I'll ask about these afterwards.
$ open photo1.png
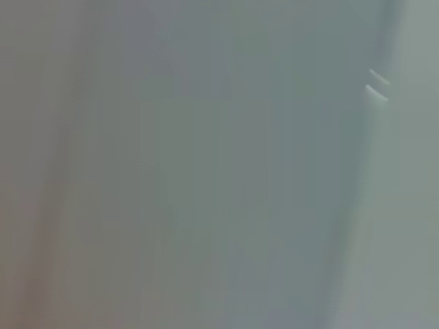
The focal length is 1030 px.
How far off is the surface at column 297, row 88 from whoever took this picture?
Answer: 31.6 inches
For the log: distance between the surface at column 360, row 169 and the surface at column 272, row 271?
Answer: 6.0 inches
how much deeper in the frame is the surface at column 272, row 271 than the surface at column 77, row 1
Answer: 10.0 inches
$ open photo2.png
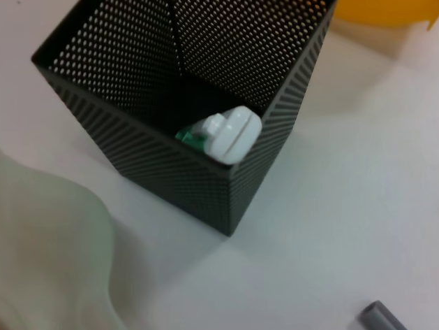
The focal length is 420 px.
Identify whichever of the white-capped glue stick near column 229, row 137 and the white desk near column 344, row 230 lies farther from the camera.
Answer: The white desk
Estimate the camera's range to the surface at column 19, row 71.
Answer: 10.2 inches
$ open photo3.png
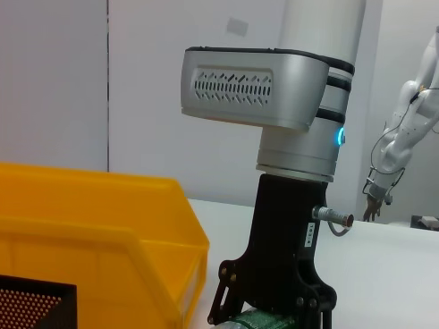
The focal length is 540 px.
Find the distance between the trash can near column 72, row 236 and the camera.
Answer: 14.8 inches
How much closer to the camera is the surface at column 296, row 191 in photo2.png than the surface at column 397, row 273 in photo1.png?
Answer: 26.1 inches
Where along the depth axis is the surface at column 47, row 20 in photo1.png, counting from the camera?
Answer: 21.7 inches
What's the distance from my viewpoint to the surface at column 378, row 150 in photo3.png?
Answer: 79.4 inches
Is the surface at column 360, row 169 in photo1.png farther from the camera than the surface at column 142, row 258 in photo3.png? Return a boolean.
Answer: True
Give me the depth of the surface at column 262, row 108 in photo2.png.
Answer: 9.4 inches
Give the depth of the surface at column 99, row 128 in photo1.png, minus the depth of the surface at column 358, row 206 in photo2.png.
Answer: 14.7 inches
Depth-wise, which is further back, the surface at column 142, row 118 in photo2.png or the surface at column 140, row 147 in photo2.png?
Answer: The surface at column 142, row 118 in photo2.png
